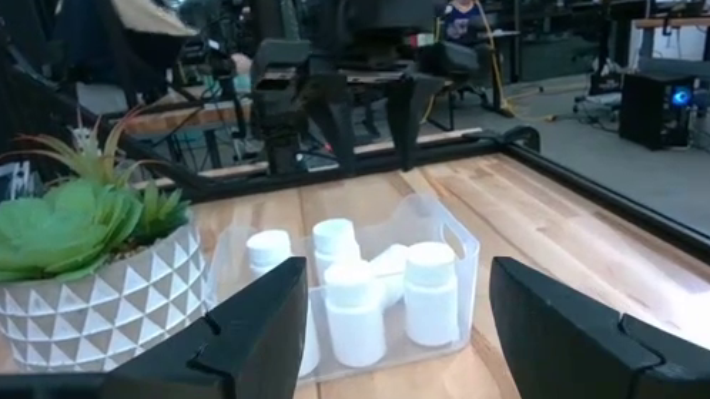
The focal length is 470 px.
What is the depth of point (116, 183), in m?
0.320
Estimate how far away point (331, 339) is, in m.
0.325
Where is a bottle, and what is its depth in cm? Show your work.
Position in the image: (432, 291)
Opposite edges: (428, 241), (433, 345)
Span in pixels = √((433 - 428)² + (345 - 241)²) = 104 px
Actual span ≈ 7.5 cm
Depth = focal length · actual span / span in pixels = 470 · 7.5 / 104 = 33.9 cm
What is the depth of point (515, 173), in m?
0.705
